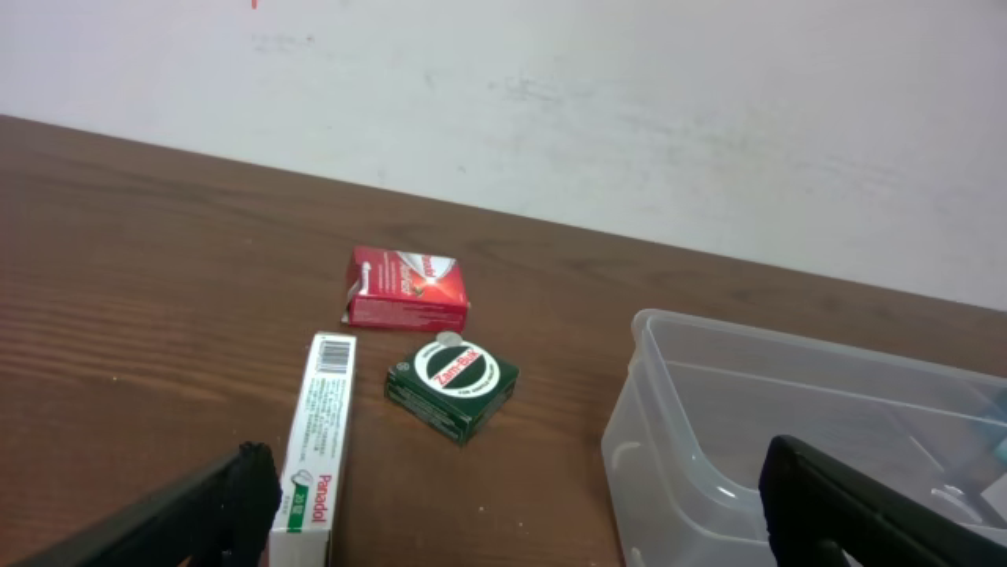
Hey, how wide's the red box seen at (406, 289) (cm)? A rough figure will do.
~9 cm
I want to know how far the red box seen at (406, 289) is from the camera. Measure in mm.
~385 mm
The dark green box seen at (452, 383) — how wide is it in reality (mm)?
~64 mm
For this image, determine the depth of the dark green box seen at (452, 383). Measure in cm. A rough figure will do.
~32 cm
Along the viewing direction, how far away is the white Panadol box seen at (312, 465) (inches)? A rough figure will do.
~9 in
